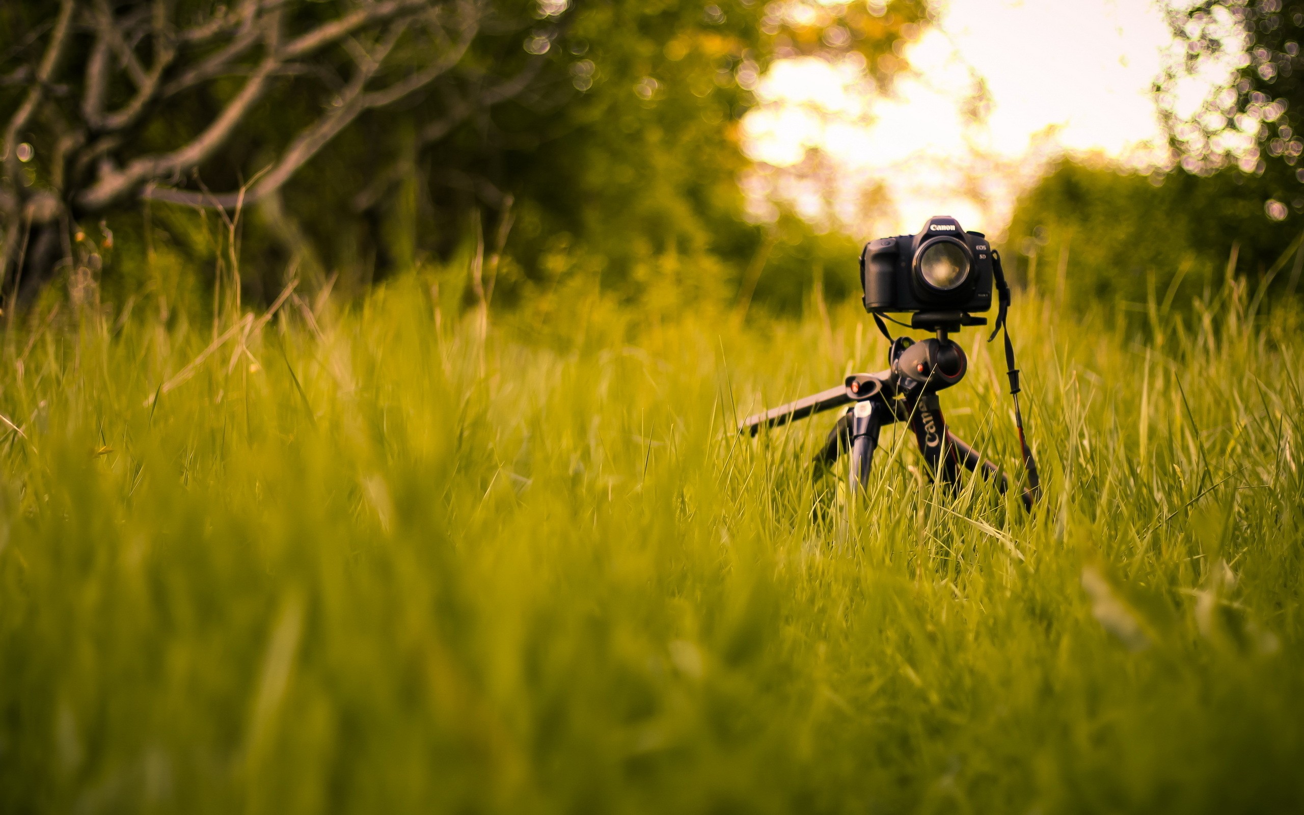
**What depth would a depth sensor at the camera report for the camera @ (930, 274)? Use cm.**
Estimated at 95.6 cm.

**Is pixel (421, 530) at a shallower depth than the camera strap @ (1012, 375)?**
yes

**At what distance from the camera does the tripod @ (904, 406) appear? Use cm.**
Approximately 98.6 cm.

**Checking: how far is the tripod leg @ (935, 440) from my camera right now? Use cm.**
Approximately 99.0 cm.

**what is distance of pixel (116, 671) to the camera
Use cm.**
53.9 cm or so.

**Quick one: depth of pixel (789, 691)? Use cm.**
About 63.6 cm.

